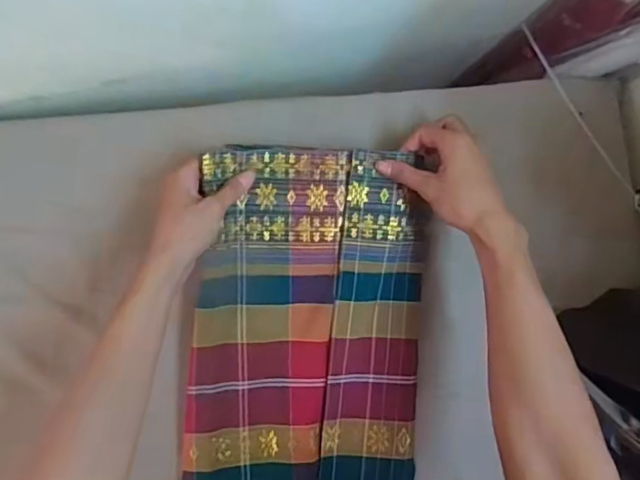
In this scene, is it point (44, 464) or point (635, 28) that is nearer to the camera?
point (44, 464)

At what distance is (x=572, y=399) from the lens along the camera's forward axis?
40.0cm

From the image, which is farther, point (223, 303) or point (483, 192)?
point (223, 303)

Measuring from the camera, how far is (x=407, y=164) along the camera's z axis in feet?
1.740

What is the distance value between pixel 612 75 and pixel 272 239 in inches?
17.97

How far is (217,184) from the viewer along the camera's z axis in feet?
1.750

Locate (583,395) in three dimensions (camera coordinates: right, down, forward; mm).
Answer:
(209, 123, 403)

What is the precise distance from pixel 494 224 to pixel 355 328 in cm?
19.2

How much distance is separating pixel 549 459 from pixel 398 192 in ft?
0.962

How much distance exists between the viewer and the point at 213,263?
0.551 meters

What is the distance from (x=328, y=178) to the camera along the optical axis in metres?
0.560

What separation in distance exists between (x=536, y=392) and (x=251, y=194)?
33.5 centimetres

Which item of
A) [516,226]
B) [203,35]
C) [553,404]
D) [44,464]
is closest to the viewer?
[44,464]

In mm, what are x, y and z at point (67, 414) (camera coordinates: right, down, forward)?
(-182, 125, 373)

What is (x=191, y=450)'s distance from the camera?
549 millimetres

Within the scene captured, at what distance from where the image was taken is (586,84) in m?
0.635

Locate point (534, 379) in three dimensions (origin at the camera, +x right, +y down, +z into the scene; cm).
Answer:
(17.2, 11.2, 40.9)

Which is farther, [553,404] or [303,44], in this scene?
[303,44]

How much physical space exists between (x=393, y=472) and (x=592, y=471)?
0.254 metres

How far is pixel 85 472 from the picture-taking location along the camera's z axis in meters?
0.362

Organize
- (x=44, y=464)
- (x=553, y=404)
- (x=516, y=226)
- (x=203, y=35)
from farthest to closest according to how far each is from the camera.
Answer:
1. (x=203, y=35)
2. (x=516, y=226)
3. (x=553, y=404)
4. (x=44, y=464)

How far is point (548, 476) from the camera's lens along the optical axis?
0.366 meters

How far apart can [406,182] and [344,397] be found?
0.808 feet
